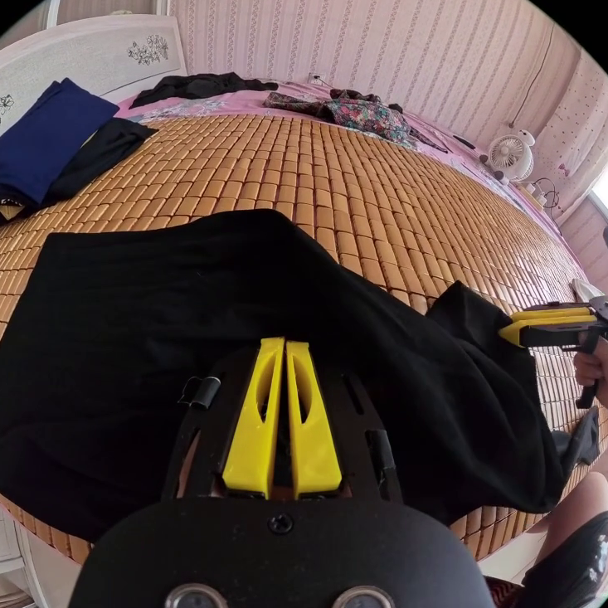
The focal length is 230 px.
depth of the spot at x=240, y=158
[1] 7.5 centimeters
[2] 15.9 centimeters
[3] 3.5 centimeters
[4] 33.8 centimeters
[4]
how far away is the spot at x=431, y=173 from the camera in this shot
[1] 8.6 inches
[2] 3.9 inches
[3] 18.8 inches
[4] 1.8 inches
[3]
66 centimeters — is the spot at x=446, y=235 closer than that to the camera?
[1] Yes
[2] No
[1]
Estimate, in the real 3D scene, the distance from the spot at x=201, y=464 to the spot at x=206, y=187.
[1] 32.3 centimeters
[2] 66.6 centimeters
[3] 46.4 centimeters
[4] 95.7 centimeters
[1]
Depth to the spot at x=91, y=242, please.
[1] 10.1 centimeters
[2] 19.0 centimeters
[2]
